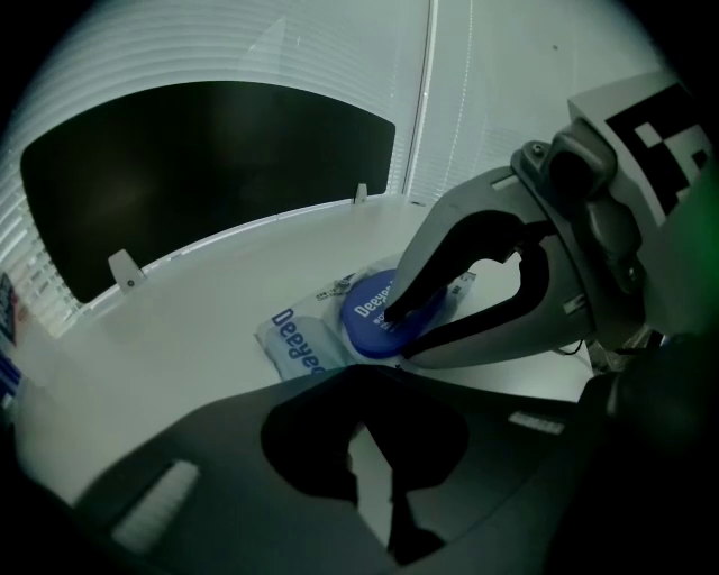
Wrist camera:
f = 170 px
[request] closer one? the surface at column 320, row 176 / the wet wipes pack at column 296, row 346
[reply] The wet wipes pack at column 296, row 346.
